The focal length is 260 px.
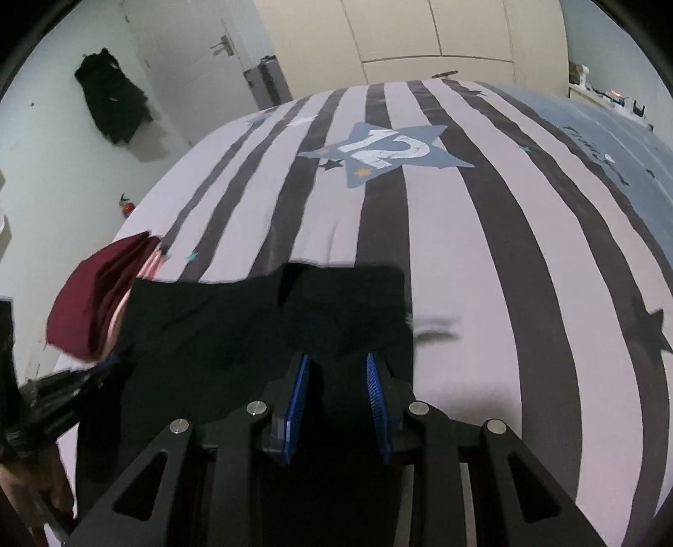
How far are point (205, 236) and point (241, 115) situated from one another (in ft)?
6.250

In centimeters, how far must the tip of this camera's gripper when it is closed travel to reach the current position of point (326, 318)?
2.6

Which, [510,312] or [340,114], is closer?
[510,312]

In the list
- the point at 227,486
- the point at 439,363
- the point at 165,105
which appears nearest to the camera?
the point at 227,486

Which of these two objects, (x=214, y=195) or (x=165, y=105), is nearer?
(x=214, y=195)

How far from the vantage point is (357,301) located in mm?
143

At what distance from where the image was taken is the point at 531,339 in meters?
0.119

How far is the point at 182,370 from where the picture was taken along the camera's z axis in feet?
0.528

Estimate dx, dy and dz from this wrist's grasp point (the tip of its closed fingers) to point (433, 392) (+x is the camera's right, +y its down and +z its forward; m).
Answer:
(0.049, 0.016, -0.007)

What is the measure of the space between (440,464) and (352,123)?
449 mm

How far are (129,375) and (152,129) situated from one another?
2259mm

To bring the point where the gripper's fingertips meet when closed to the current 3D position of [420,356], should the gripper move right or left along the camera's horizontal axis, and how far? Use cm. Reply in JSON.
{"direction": "right", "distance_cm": 4.5}

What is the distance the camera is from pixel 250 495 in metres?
0.045

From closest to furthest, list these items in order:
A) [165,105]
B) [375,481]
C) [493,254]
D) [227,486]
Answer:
[227,486] < [375,481] < [493,254] < [165,105]

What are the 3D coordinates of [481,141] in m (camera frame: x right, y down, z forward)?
(0.183, -0.190, 0.251)

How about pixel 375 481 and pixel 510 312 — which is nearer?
pixel 375 481

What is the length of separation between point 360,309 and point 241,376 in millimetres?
82

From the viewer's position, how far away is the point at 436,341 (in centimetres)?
13.8

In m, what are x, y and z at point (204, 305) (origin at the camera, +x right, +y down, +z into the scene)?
(-0.104, 0.010, 0.186)

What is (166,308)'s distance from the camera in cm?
20.0

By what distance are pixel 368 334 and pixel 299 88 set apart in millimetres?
1362

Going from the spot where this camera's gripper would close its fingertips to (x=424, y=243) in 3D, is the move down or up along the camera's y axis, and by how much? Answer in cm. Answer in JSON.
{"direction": "up", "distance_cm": 7.2}

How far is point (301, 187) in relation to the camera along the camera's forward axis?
274mm

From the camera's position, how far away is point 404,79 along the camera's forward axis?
900 millimetres

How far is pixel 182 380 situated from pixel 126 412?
8.1 centimetres

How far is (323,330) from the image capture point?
13.9 cm

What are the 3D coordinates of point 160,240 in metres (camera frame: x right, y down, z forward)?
(-0.233, -0.070, 0.285)
